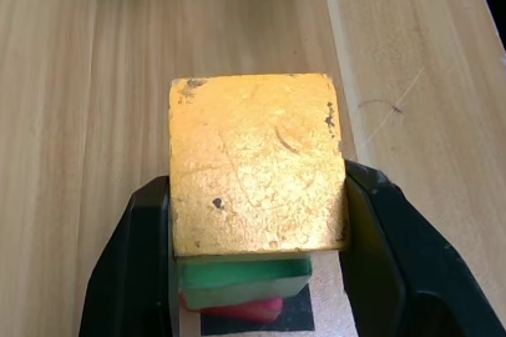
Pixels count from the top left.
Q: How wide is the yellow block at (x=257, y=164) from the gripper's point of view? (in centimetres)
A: 4.2
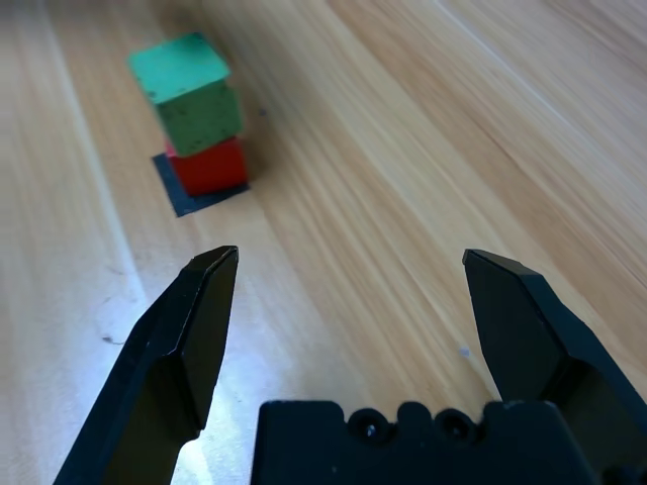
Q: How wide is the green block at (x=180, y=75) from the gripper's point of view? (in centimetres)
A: 3.9
